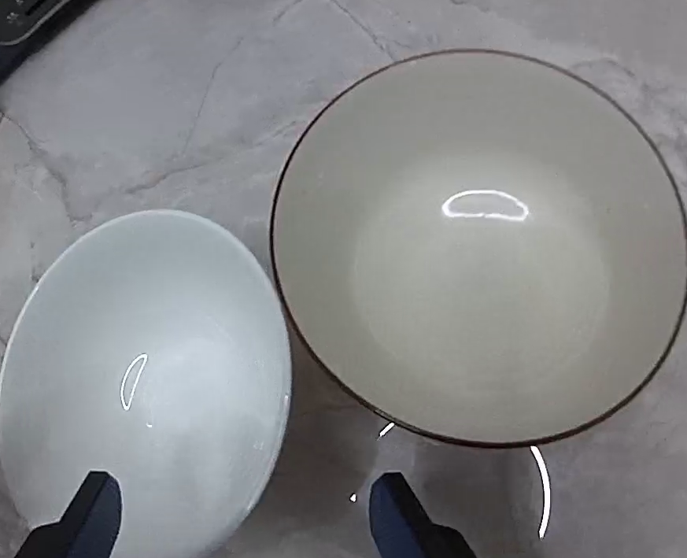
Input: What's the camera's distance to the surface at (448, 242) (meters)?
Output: 0.156
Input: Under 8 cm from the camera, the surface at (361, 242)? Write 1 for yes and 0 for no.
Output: 0
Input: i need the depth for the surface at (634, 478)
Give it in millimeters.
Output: 129
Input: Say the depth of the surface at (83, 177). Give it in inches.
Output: 9.8
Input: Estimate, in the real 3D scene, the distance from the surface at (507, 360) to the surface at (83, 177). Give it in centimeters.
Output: 24.3
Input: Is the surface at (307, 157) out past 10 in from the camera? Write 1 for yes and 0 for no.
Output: 0
